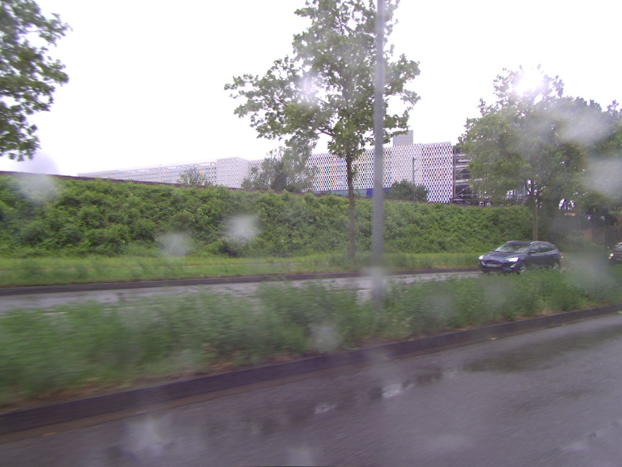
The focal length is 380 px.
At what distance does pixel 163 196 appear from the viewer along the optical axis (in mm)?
29311

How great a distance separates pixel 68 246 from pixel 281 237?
1391 cm

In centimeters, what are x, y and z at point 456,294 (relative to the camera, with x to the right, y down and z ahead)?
(233, 94, 625)

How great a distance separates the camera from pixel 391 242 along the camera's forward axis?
115 feet

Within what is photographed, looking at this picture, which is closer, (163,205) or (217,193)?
(163,205)

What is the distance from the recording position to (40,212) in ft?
75.6

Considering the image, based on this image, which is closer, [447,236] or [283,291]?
[283,291]

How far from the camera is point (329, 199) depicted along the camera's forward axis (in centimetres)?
3845

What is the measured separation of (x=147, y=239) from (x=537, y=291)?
2234cm

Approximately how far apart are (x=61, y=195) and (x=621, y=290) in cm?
2837

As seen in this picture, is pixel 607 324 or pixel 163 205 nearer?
pixel 607 324

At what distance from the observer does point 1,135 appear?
12399 millimetres

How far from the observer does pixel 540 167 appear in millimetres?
25226

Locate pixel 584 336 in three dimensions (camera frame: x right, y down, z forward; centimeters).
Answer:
(589, 215, 857)

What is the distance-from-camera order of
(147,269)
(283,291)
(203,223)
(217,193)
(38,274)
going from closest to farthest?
(283,291) < (38,274) < (147,269) < (203,223) < (217,193)

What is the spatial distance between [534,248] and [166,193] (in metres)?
25.2

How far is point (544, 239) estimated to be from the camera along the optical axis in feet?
159

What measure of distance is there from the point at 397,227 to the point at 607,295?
28.5 meters

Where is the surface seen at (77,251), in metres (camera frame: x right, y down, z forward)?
(-13.21, 1.00, 20.97)

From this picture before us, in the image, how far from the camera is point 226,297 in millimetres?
4753

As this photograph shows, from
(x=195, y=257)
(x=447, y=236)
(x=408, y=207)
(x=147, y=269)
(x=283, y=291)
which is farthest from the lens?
(x=408, y=207)

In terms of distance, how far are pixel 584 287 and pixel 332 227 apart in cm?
2581

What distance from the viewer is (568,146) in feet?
73.0
